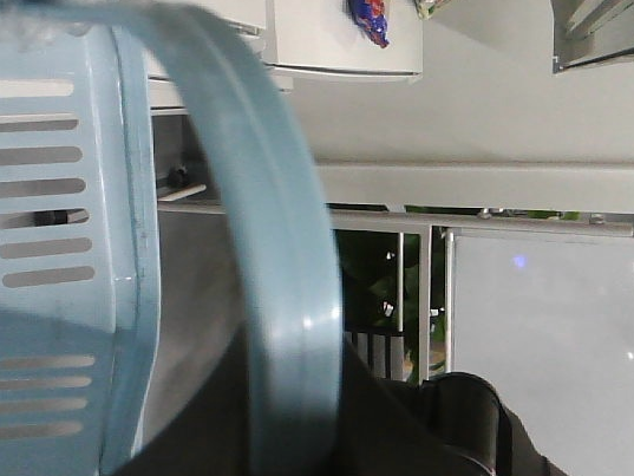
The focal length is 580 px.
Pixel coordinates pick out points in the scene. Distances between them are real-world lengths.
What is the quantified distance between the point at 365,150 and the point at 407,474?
1.517 m

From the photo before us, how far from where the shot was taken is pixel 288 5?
0.547 metres

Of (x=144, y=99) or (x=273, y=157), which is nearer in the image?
(x=273, y=157)

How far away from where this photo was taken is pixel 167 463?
71 millimetres

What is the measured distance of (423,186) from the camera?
147.0cm

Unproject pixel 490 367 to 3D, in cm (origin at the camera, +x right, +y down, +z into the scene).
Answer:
(36.3, 27.2, 125.6)

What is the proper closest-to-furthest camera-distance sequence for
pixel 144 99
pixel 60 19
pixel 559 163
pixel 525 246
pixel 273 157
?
pixel 273 157
pixel 60 19
pixel 144 99
pixel 525 246
pixel 559 163

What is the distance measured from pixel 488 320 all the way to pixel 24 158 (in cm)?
111.1

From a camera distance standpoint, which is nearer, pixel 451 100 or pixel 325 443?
pixel 325 443

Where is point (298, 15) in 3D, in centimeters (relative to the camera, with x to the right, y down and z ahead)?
(-1.9, -22.1, 57.0)

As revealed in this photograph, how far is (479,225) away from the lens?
1179mm

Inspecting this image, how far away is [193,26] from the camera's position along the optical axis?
80 millimetres

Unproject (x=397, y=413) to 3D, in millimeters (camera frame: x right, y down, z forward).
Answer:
(11, 24, 81)

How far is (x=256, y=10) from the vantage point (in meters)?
0.478

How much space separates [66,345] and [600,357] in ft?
3.732

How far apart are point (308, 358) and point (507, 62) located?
148.5 centimetres

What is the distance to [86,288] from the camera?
28.8 centimetres

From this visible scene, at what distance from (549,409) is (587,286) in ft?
0.885

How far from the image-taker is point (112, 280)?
0.303 m

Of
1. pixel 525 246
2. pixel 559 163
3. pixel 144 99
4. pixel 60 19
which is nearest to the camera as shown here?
pixel 60 19

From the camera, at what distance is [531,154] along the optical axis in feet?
4.617

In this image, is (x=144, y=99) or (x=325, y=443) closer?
(x=325, y=443)

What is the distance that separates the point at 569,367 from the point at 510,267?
22.9cm
